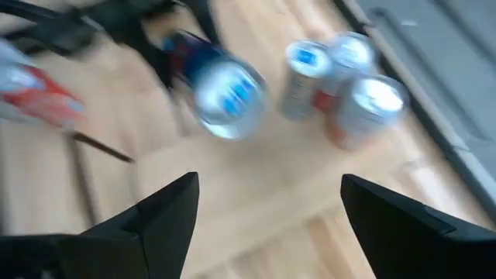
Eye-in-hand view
- Determine the lateral and vertical displacement of the end effector required to align it with the tall dark-topped can at (x=228, y=96) in the gripper's frame. Measure in m. No need to be exact.
- Left by 0.03 meters; up by 0.02 meters.
- how far do the fingers have to go forward to get to the tall dark-topped can at (x=228, y=96)
Measure in m. No need to be exact.
- 0.07 meters.
